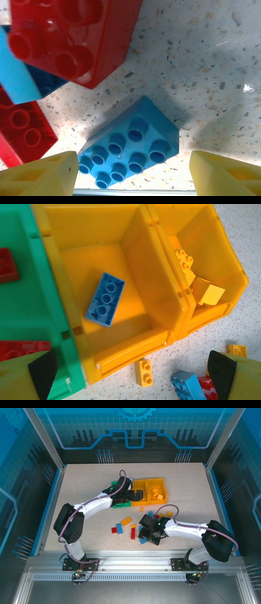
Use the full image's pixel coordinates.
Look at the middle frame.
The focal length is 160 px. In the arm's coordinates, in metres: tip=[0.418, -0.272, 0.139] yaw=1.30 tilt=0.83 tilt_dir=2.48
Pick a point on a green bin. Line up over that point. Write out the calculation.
Green bin: pixel (25, 305)
Spot straight below the gripper: (102, 354)
Offset right in the picture ≈ -0.088 m
Offset up in the picture ≈ 0.054 m
Picture right, in the arm's axes = (cos(yaw), sin(yaw)) = (cos(1.30), sin(1.30)) = (0.267, 0.964)
Picture up, in the arm's axes = (-sin(yaw), cos(yaw)) = (-0.964, 0.267)
Move = offset right × picture right + offset up × picture up = -0.088 × (0.267, 0.964) + 0.054 × (-0.964, 0.267) = (-0.076, -0.070) m
Target = tip + move = (0.418, -0.272) + (-0.076, -0.070) = (0.342, -0.342) m
Distance to move = √((-0.076)² + (-0.070)²) = 0.103 m
Lined up to begin with (within 0.02 m)? 0.103 ≥ 0.02, so no
